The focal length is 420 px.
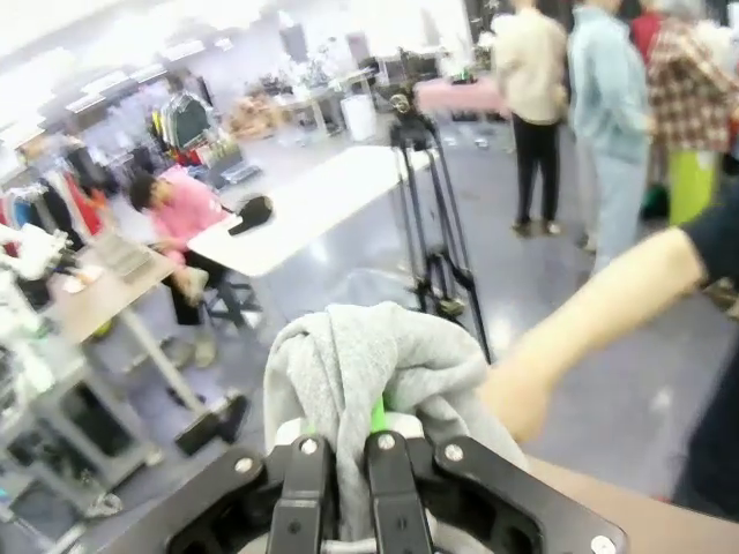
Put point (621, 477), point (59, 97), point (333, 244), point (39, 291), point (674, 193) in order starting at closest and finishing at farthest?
point (621, 477) < point (674, 193) < point (39, 291) < point (333, 244) < point (59, 97)

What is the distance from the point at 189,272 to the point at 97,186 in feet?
6.12

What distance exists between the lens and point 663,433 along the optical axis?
1.40 metres

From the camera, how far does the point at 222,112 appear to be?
6.62 m

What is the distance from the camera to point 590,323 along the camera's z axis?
417mm

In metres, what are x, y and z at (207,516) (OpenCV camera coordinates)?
(-0.036, 0.051, 0.079)

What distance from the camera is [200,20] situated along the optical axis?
540.6cm

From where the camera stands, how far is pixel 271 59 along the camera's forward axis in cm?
652.3

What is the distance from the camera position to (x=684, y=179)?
157.7 cm

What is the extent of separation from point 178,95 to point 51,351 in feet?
16.78

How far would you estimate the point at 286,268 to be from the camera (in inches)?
126.84

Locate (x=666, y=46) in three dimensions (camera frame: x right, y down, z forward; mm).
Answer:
(1279, -1036, 1248)

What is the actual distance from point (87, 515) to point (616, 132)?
306.0cm

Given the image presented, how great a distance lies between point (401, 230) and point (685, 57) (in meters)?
2.41

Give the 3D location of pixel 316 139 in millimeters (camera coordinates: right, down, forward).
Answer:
(-798, -2264, 6103)

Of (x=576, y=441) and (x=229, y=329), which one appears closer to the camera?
(x=576, y=441)

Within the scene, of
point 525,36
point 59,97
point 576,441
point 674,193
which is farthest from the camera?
point 59,97

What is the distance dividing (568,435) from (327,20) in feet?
20.45

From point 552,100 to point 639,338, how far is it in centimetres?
143.3

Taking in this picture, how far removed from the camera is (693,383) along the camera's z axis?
1.51 m

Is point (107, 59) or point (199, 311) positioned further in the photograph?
point (107, 59)

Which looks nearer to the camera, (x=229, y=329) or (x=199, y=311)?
(x=199, y=311)

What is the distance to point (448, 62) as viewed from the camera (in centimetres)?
456.9
